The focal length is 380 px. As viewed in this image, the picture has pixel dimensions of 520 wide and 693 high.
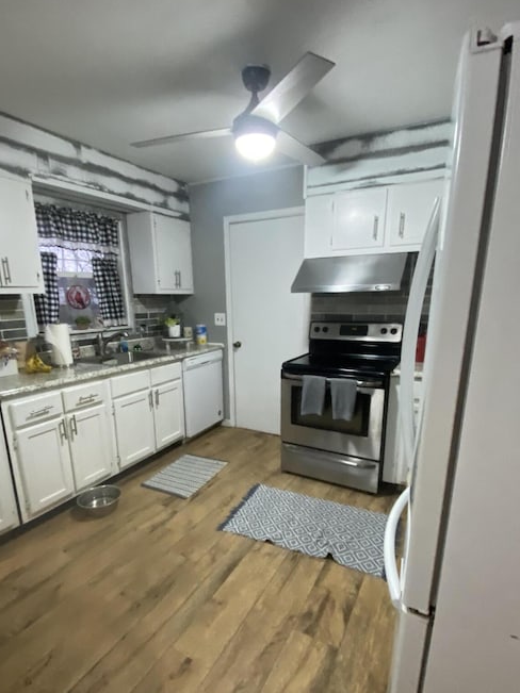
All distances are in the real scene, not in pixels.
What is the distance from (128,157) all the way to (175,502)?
9.13ft

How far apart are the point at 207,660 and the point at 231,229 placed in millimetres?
3454

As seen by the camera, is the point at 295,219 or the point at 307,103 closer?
the point at 307,103

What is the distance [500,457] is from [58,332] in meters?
2.86

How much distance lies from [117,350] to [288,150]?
216cm

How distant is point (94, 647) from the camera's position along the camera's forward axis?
1.48m

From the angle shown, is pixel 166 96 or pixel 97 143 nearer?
pixel 166 96

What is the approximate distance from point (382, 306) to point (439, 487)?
2.70 metres

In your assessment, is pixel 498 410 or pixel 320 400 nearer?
pixel 498 410

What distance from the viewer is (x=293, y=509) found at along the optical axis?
8.27 ft

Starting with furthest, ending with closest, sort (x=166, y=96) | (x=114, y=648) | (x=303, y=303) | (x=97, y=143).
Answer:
(x=303, y=303), (x=97, y=143), (x=166, y=96), (x=114, y=648)

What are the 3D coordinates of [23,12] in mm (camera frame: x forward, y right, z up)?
(1653, -939, 1308)

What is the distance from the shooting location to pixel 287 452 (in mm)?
3006

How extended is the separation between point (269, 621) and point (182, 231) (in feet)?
11.4

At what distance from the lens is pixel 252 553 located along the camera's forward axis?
82.0 inches

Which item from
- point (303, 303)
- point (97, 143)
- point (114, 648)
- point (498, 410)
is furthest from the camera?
point (303, 303)

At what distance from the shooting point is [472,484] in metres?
0.70

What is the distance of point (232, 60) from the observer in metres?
2.00

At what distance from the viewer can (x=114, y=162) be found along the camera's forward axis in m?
3.27

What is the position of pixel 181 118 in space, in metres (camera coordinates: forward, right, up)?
(2.61, -0.50, 1.43)

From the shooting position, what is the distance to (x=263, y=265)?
3794mm

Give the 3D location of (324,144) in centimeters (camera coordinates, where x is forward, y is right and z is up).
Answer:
(318, 49, 153)

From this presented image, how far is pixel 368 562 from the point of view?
200 cm
